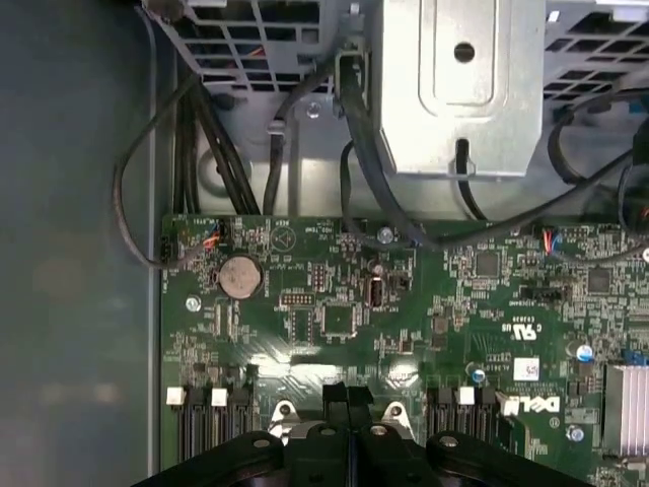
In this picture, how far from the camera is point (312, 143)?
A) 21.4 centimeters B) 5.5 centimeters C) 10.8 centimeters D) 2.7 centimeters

A

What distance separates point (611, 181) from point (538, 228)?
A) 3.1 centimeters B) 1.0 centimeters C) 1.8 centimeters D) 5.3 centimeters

D

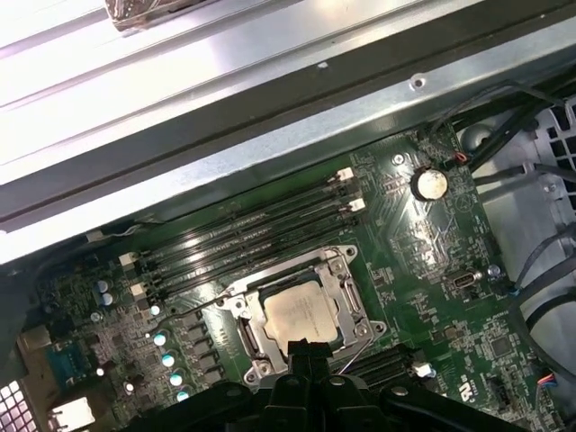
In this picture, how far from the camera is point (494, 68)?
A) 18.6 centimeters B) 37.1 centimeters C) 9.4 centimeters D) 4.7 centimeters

C

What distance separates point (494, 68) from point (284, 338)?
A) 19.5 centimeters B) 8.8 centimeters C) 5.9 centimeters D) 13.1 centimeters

A

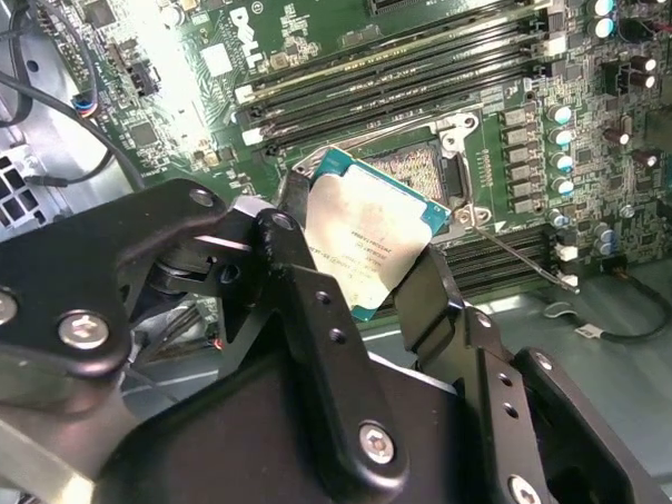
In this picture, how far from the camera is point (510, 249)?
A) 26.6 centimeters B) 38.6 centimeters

A

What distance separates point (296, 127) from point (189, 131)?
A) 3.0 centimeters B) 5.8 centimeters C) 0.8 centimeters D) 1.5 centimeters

B

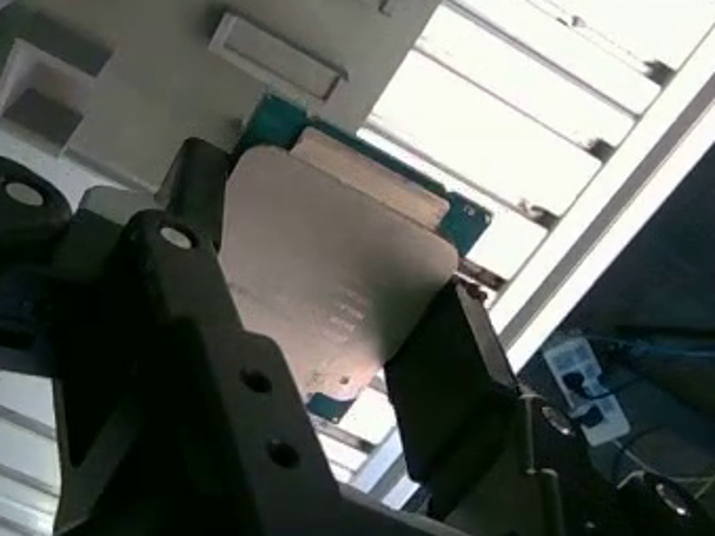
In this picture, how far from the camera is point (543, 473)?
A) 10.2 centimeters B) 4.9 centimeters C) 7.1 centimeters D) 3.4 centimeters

A

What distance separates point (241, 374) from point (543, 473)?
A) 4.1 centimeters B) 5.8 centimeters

A

